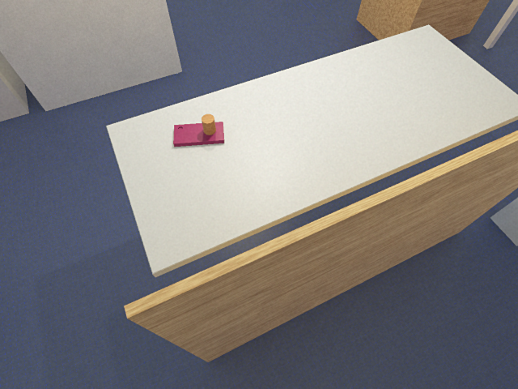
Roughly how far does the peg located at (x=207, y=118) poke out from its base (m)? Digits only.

0.05

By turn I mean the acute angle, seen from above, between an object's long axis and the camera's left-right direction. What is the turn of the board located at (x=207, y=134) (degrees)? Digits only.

6

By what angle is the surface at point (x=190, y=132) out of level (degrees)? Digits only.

0

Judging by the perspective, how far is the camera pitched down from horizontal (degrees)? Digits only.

59

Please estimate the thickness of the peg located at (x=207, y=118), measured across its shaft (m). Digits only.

0.04

